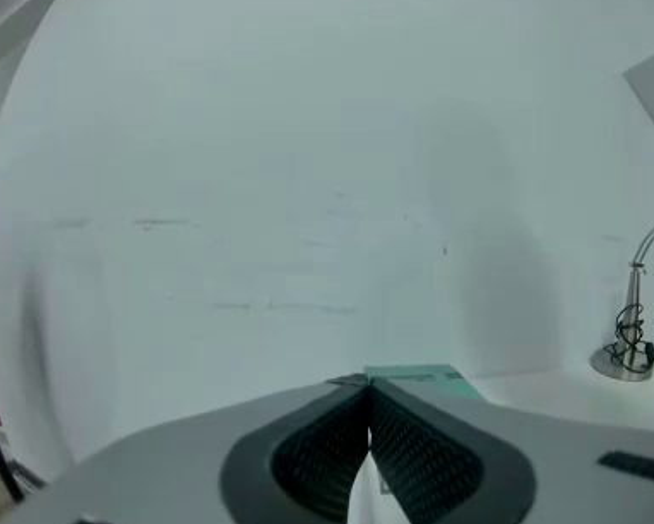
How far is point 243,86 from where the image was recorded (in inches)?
18.11

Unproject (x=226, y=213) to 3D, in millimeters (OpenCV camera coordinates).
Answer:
(-184, -88, 463)

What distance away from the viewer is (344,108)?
0.446 m

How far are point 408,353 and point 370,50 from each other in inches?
24.06

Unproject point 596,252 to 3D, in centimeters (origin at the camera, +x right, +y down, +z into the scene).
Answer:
(61.2, -2.1, 40.5)

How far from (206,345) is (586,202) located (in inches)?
34.09

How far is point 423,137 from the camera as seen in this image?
1.428ft

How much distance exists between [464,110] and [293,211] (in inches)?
15.57

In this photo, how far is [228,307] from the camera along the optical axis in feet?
1.522

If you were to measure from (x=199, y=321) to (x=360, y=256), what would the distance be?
32.3cm

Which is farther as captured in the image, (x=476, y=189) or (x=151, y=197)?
(x=151, y=197)

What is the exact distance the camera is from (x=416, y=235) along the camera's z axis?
17.25 inches

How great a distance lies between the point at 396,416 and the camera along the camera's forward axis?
79 mm

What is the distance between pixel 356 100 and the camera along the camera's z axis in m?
0.444

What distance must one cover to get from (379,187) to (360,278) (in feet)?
0.542

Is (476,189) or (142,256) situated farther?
(142,256)

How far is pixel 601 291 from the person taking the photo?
404 millimetres

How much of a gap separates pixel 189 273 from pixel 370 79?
50.8 centimetres

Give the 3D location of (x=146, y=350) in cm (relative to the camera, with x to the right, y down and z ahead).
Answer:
(-37.5, 17.8, 47.9)

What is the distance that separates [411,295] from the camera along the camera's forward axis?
1.443 feet
